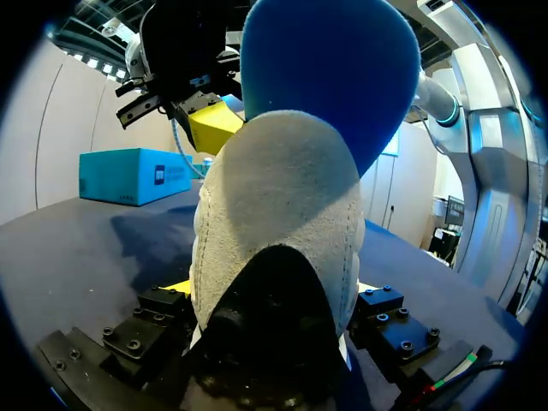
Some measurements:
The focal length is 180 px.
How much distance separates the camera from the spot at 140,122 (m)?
1.776

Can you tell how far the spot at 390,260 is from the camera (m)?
0.236

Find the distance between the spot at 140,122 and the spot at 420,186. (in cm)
401.5

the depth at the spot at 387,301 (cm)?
6.8

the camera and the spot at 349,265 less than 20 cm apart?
Yes.

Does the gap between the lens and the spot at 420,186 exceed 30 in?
Yes.

